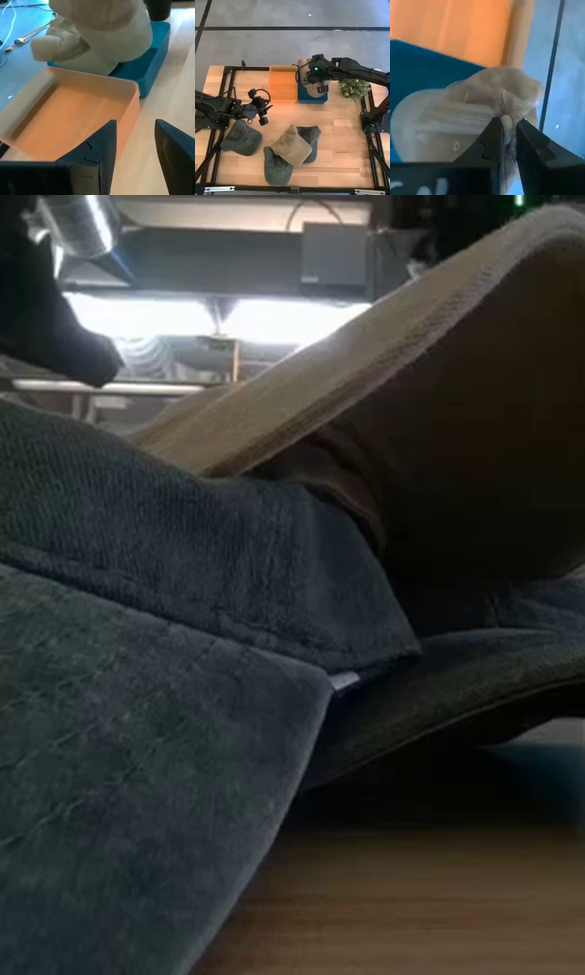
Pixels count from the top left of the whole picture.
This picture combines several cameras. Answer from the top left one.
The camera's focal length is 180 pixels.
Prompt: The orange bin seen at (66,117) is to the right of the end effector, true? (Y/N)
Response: N.

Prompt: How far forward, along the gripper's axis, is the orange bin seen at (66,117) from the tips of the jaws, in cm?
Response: Still 25.2 centimeters.

